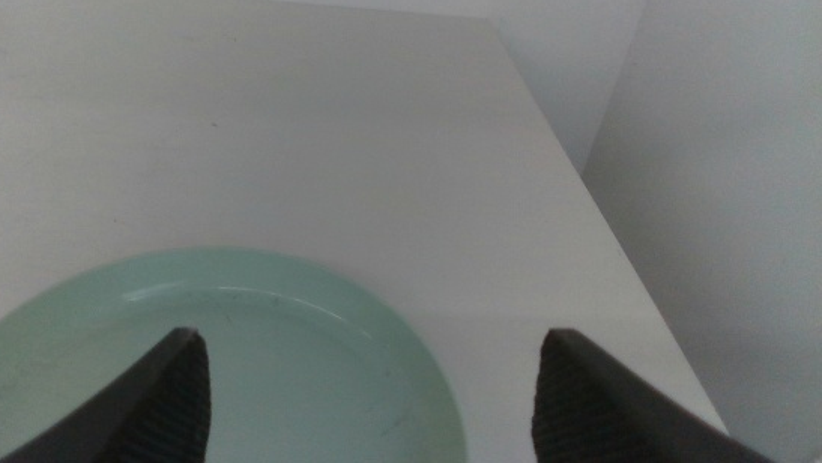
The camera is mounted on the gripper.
gripper translation to the pale mint green bowl at (332, 394):
left: 10 mm, then down: 95 mm, then forward: 120 mm
